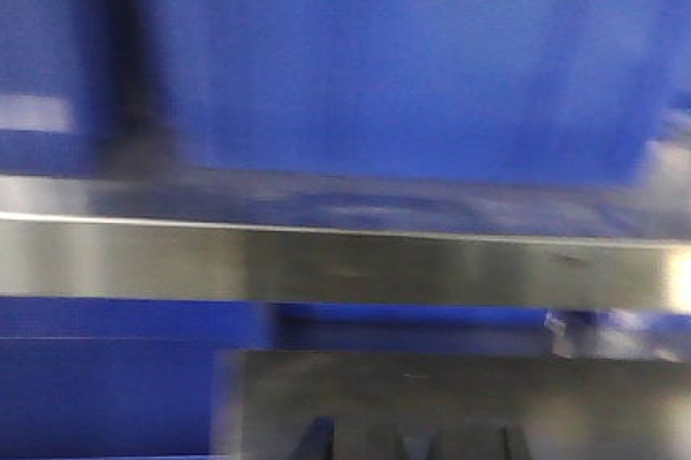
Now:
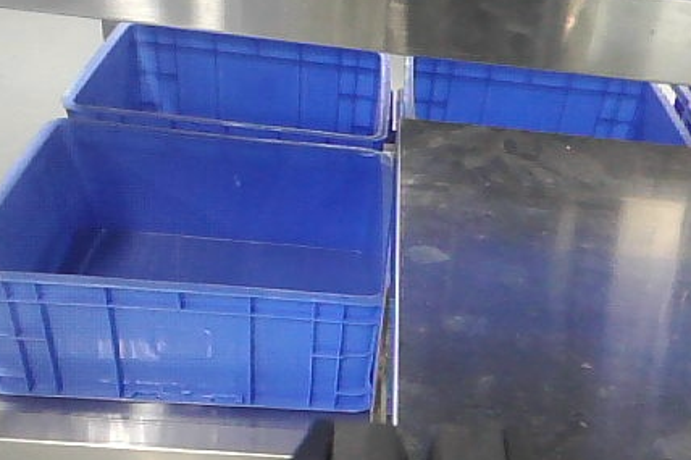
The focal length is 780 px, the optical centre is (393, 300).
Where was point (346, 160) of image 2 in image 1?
hidden
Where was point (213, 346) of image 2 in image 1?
out of view
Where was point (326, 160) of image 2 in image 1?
hidden
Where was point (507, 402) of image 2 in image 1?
out of view
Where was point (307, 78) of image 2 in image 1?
hidden
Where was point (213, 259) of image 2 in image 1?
[75, 361]
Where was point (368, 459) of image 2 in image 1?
on the gripper
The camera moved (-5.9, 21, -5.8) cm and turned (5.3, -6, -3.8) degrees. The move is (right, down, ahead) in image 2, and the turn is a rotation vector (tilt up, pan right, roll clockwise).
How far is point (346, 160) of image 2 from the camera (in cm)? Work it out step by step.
Same point in image 1: hidden, so can't triangulate
Estimated depth ≈ 106.3 cm
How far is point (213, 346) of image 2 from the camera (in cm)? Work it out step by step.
Same point in image 1: out of view, so can't triangulate
Estimated depth ≈ 83.0 cm
